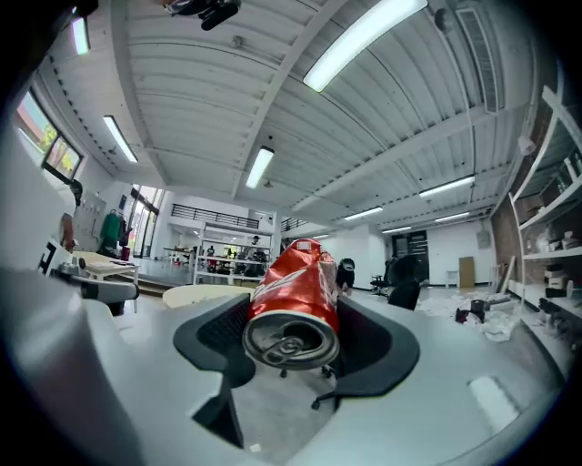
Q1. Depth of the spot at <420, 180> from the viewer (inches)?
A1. The depth is 88.9 inches.

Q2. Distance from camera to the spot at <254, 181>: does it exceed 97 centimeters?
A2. Yep.

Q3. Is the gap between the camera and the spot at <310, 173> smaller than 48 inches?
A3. Nope.

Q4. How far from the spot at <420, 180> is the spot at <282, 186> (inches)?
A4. Around 123.5 inches, point to point.

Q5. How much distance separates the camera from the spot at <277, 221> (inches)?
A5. 162.9 inches, roughly.

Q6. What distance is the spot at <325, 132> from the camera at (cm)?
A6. Approximately 167.0 centimeters.

